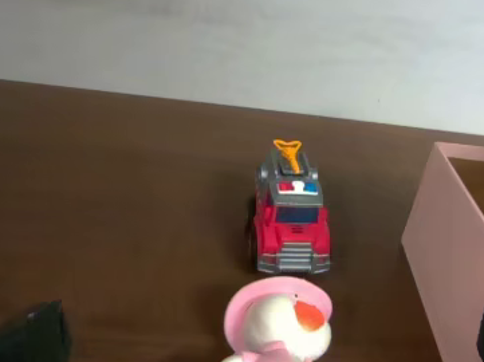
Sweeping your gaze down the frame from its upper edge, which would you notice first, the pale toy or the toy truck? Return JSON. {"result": "the toy truck"}
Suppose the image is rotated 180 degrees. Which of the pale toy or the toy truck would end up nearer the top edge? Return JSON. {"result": "the pale toy"}
